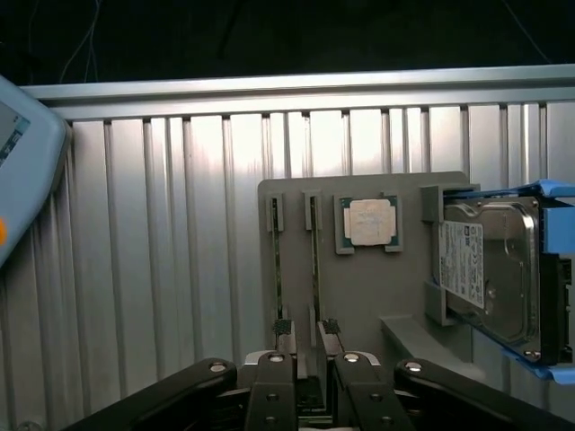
| real distance the point at (357, 300) to the point at (246, 25) | 106.1 cm. |
| real distance the point at (77, 189) to the point at (278, 124) | 21.3 cm. |
| real distance the point at (171, 30) to the point at (329, 254) | 110.2 cm. |
